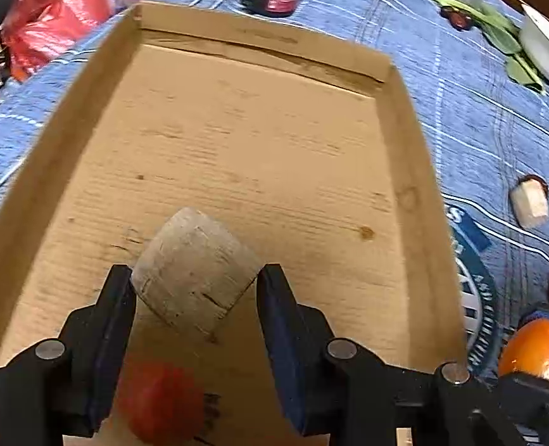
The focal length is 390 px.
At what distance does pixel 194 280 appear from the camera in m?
0.103

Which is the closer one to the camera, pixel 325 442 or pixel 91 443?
pixel 91 443

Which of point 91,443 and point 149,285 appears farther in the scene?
point 91,443

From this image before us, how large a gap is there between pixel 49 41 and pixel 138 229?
56.0 centimetres

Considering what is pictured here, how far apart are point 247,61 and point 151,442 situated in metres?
0.258

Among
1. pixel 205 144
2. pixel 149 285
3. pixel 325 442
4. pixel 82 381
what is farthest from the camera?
pixel 205 144

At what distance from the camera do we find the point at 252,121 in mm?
244

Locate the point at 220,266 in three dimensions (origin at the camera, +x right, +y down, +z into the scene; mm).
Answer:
(-15, 12, 105)

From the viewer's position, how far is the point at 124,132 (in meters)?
0.213

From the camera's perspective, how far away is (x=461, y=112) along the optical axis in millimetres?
322

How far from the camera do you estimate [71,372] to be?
0.070m

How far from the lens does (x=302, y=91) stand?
0.276m

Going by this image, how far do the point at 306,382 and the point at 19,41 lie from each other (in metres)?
0.726

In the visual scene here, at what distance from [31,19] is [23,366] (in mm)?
730

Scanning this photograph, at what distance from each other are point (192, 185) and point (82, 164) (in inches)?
2.47

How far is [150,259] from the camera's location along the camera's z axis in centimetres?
10.3

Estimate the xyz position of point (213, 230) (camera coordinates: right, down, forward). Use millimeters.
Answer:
(-17, 2, 109)

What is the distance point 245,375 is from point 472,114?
30.3cm

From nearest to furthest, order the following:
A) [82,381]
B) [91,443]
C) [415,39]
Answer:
[82,381] < [91,443] < [415,39]

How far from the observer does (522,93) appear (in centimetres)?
36.8

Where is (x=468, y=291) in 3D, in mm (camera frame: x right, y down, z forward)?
(123, 45, 222)

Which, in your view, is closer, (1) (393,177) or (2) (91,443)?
(2) (91,443)

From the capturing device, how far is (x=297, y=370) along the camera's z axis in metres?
0.081
